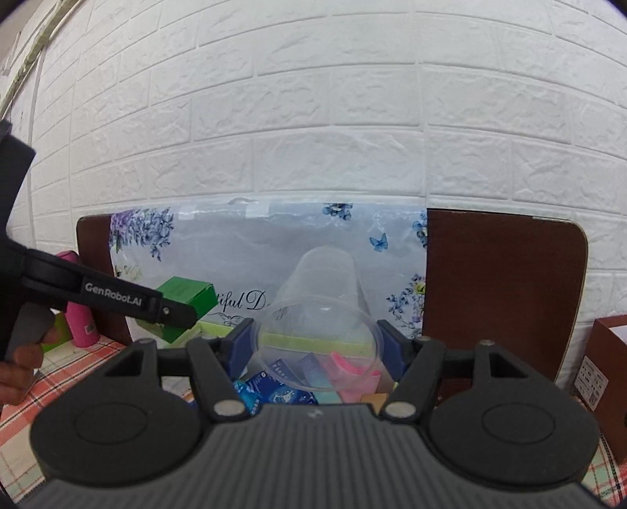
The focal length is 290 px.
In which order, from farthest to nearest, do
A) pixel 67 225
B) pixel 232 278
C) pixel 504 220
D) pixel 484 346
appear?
1. pixel 67 225
2. pixel 232 278
3. pixel 504 220
4. pixel 484 346

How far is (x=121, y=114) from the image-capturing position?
1.271ft

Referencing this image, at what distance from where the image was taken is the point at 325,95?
0.982 feet

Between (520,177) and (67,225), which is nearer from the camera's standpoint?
(520,177)

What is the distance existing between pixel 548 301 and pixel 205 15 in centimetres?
60.5

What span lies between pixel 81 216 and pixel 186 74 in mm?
381

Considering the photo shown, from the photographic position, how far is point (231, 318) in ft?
1.215

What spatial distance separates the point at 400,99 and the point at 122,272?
48.1 centimetres

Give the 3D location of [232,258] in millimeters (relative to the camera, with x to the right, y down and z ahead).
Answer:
(-99, 6, 348)

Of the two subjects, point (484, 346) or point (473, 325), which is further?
point (473, 325)

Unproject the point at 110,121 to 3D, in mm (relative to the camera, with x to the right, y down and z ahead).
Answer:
(-374, -242, 398)

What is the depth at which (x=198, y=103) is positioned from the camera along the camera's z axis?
34.3 cm

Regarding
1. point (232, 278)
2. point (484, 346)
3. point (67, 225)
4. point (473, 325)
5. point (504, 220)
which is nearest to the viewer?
point (484, 346)

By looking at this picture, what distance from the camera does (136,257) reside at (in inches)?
15.66

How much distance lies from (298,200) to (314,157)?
5.3 cm

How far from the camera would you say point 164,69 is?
13.61 inches

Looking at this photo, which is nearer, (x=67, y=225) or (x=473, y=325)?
(x=473, y=325)

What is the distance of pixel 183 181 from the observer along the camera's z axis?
375 mm

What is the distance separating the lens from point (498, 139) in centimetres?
25.7

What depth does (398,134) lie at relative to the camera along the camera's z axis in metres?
0.289

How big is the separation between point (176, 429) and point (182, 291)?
0.203 metres

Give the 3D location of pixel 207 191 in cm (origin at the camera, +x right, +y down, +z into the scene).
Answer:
(-14.3, -8.3, 36.8)

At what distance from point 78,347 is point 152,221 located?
355 mm
